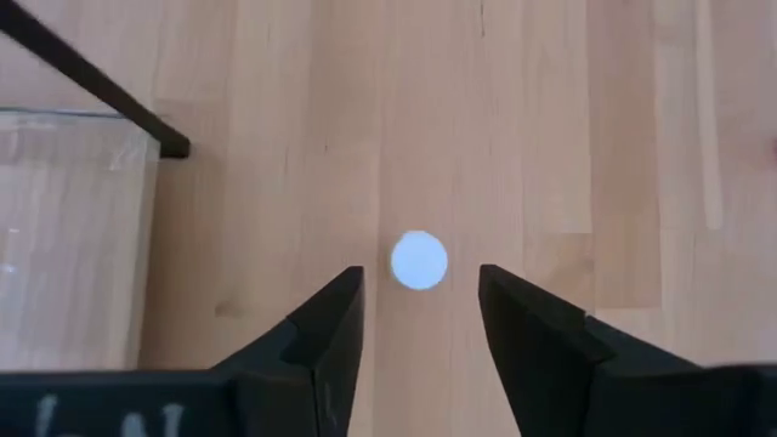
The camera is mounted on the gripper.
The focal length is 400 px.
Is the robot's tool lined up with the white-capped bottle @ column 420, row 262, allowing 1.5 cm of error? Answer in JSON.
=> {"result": false}
